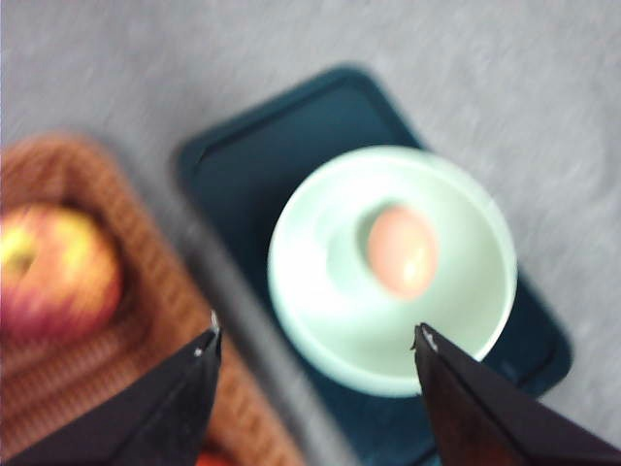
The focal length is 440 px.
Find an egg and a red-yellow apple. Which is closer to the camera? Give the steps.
Egg: at (402, 245), depth ≈ 27.4 cm
Red-yellow apple: at (61, 264), depth ≈ 21.1 cm
Depths: 21.1 < 27.4
Answer: red-yellow apple
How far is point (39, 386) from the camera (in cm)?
25.6
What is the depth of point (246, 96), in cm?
33.2
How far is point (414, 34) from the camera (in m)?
0.363
